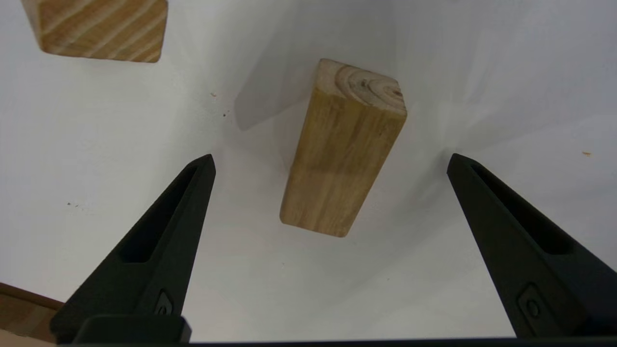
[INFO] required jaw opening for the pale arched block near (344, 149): 29 millimetres
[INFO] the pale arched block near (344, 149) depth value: 102 millimetres
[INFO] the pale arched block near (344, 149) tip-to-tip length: 65 millimetres
